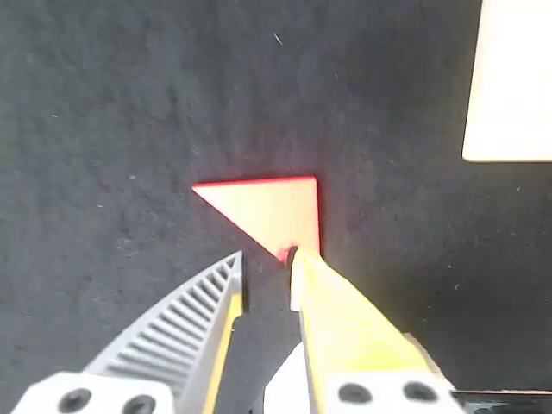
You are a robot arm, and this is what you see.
1. Could you estimate how far the surface at [463, 194] is from the camera? Reply in plain English.
Estimated at 225 mm.
2. So how far away from us is the red triangle at [277, 207] in this picture? Reply in plain English.
Somewhere near 226 mm.
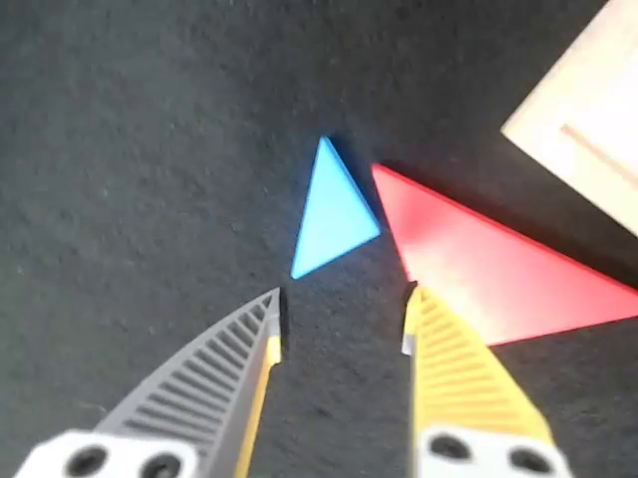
3. Could you estimate how far the large red triangle at [489, 270] is from the camera? Reply in plain English.
Estimated at 142 mm.
4. So how far away from us is the small light blue triangle at [334, 209] in this picture? Reply in plain English.
Somewhere near 148 mm.
